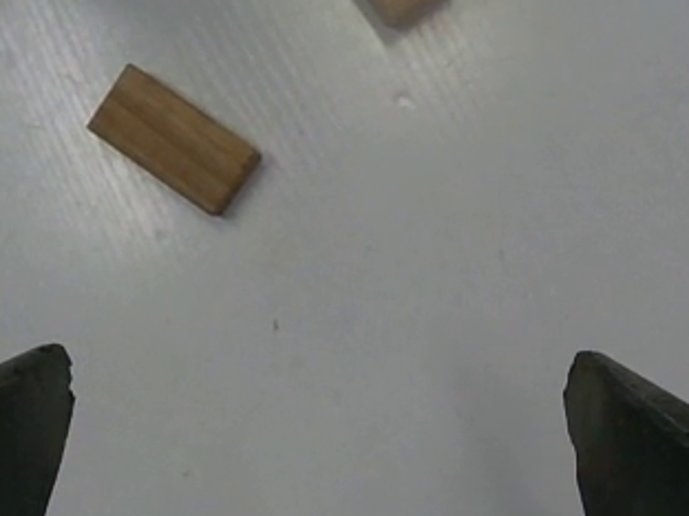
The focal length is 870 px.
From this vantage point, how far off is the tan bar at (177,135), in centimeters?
32.3 centimeters
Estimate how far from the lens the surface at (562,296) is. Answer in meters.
0.327 meters
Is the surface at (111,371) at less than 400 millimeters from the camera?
yes
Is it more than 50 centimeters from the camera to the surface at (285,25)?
no
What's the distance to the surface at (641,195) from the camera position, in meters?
0.324 meters
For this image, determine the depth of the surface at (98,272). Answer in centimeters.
34.1 centimeters
